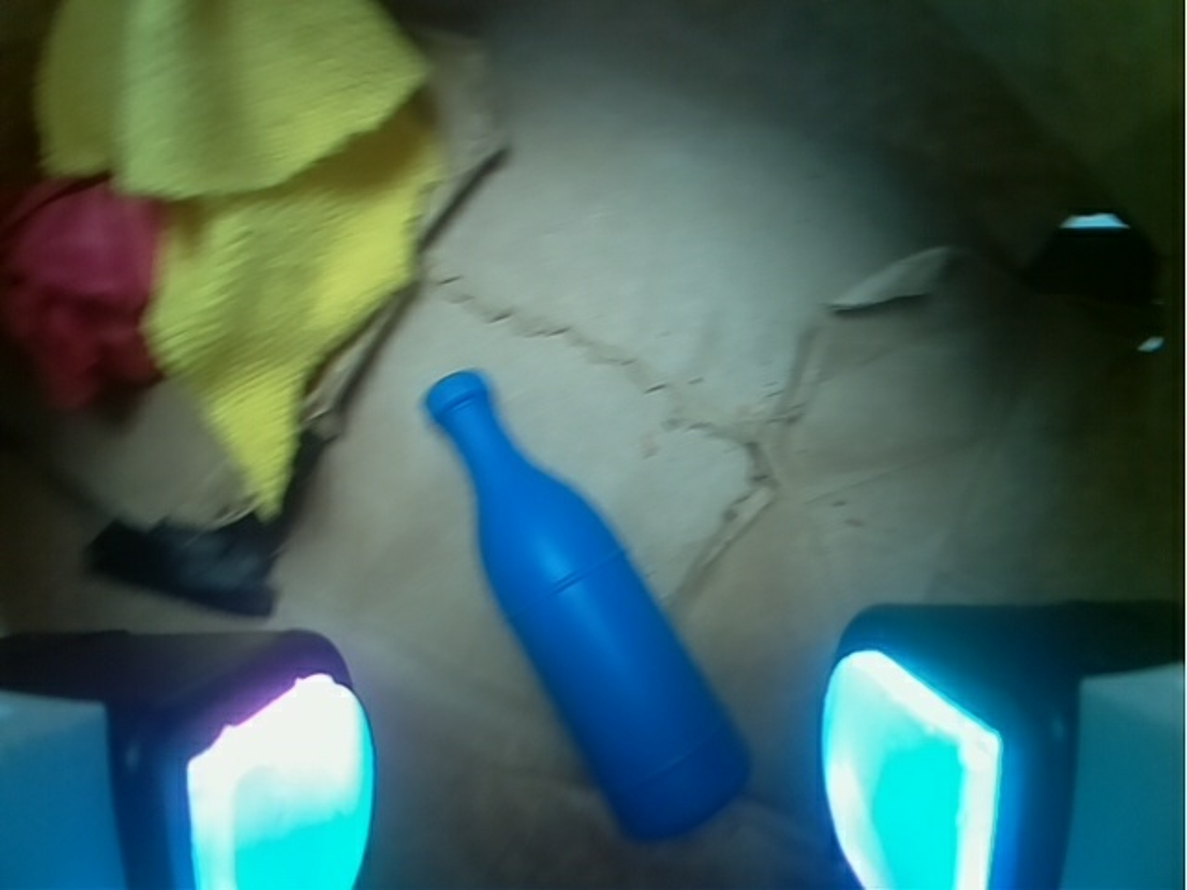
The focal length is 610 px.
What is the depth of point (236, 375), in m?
0.127
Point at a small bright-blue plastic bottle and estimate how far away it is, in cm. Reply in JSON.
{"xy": [585, 640], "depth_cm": 12.9}
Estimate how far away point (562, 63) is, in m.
0.147
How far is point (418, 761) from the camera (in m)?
0.154
